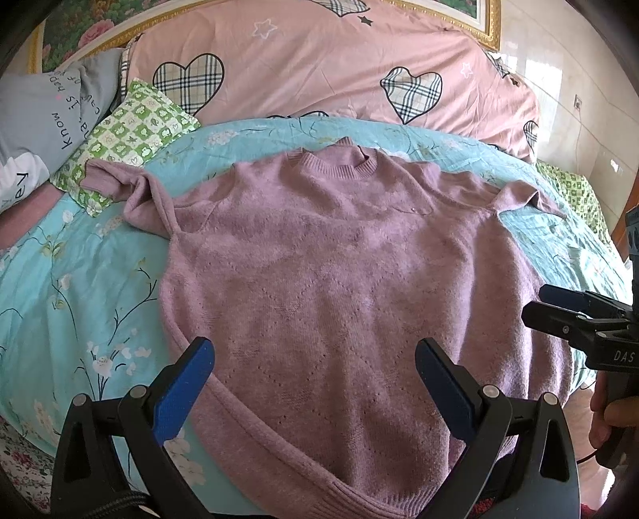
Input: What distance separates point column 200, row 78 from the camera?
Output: 44.2 centimetres.
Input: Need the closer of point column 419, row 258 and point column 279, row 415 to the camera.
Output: Point column 279, row 415.
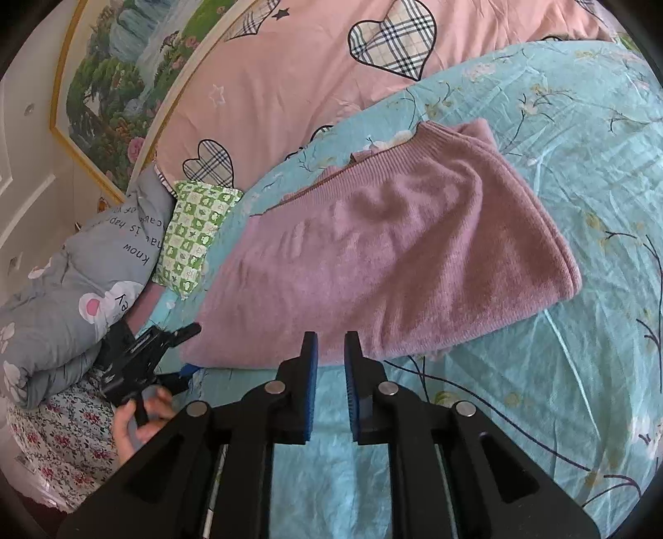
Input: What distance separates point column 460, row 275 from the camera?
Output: 14.2 centimetres.
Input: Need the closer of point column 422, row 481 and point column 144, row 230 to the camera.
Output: Point column 422, row 481.
